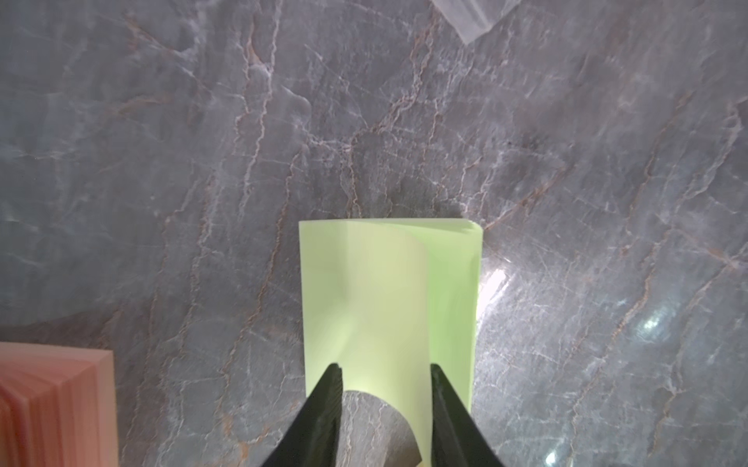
Q1. What is the depth gap between the gripper fingertips and the green page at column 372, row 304, along the approach direction only?
A) 1.3 in
B) 2.7 in
A1. A

